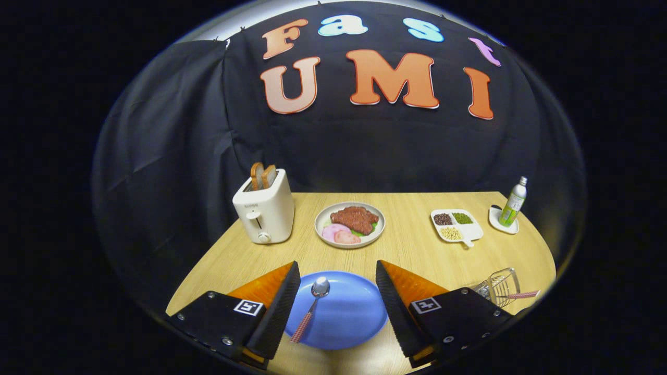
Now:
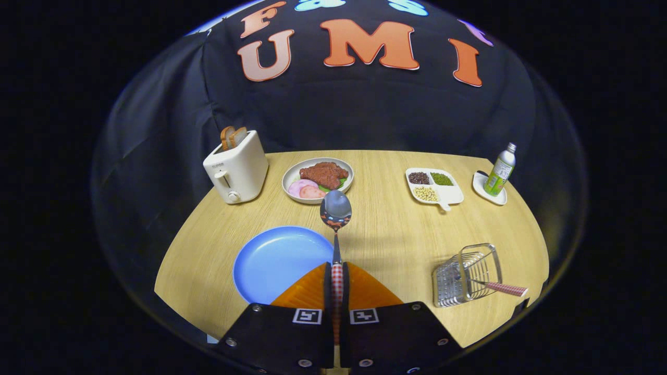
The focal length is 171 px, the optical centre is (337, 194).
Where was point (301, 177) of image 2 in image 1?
[333, 221]
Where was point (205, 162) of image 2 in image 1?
[235, 200]
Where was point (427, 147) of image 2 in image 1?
[444, 185]
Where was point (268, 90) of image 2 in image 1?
[292, 124]
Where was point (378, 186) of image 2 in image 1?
[407, 229]
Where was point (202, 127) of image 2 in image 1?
[221, 156]
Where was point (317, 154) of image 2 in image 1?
[343, 197]
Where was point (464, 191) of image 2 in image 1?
[483, 227]
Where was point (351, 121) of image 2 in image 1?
[374, 162]
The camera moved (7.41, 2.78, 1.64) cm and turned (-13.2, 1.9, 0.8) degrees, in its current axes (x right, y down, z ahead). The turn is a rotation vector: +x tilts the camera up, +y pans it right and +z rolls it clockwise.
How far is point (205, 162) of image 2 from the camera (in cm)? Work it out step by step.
Same point in image 1: (235, 200)
Lens distortion: too large to triangulate
Depth ≈ 32.4 cm
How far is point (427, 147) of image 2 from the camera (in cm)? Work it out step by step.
Same point in image 1: (444, 185)
Lens distortion: too large to triangulate
Depth ≈ 64.0 cm
